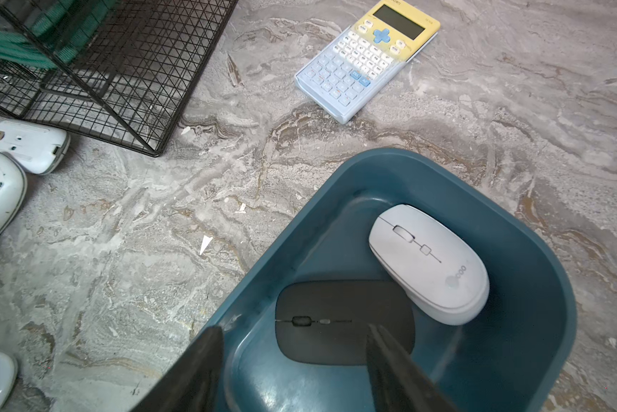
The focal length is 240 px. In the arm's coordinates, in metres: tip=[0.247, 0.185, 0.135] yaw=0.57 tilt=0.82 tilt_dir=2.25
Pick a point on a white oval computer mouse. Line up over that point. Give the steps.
White oval computer mouse: at (438, 270)
Where the gripper would land: (312, 317)
Error right in the image ~ 0.098 m
Error up in the image ~ 0.033 m
Image right, in the arm's axes = (cos(yaw), sin(yaw)) = (cos(0.57), sin(0.57)) = (0.842, 0.540)
Image up, in the arm's axes = (-sin(yaw), cos(yaw)) = (-0.540, 0.842)
Move = error right * image right + error up * image up = 0.098 * (0.842, 0.540) + 0.033 * (-0.540, 0.842) = (0.065, 0.081) m
New position = tip + move = (0.247, 0.185) + (0.065, 0.081) = (0.312, 0.266) m
Length of the move = sqrt(0.065**2 + 0.081**2) = 0.104 m
Lined up already (within 0.02 m)? 0.104 >= 0.02, so no
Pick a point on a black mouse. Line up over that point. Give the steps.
Black mouse: at (327, 313)
Where the gripper would land: (312, 317)
Error right in the image ~ 0.012 m
Error up in the image ~ 0.003 m
Image right, in the arm's axes = (cos(yaw), sin(yaw)) = (cos(0.57), sin(0.57)) = (0.842, 0.540)
Image up, in the arm's axes = (-sin(yaw), cos(yaw)) = (-0.540, 0.842)
Move = error right * image right + error up * image up = 0.012 * (0.842, 0.540) + 0.003 * (-0.540, 0.842) = (0.008, 0.009) m
New position = tip + move = (0.247, 0.185) + (0.008, 0.009) = (0.255, 0.194) m
Length of the move = sqrt(0.008**2 + 0.009**2) = 0.012 m
Lined up already (within 0.02 m)? 0.012 < 0.02, so yes
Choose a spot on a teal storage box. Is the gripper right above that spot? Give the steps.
Teal storage box: at (492, 361)
Where the gripper would land: (312, 317)
Error right in the image ~ 0.124 m
Error up in the image ~ -0.024 m
Image right, in the arm's axes = (cos(yaw), sin(yaw)) = (cos(0.57), sin(0.57)) = (0.842, 0.540)
Image up, in the arm's axes = (-sin(yaw), cos(yaw)) = (-0.540, 0.842)
Move = error right * image right + error up * image up = 0.124 * (0.842, 0.540) + (-0.024) * (-0.540, 0.842) = (0.117, 0.047) m
New position = tip + move = (0.247, 0.185) + (0.117, 0.047) = (0.364, 0.232) m
Length of the move = sqrt(0.117**2 + 0.047**2) = 0.126 m
Lined up (within 0.02 m)? 0.126 >= 0.02, so no
